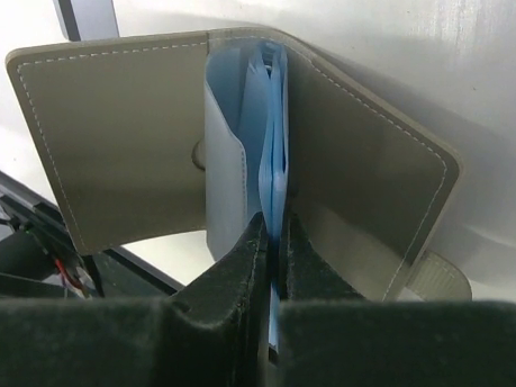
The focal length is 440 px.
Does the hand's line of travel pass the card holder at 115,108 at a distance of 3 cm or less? No
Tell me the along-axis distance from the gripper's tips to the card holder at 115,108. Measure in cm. Around 3.1 cm
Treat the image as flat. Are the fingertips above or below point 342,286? Above
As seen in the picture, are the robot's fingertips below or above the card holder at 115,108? Below
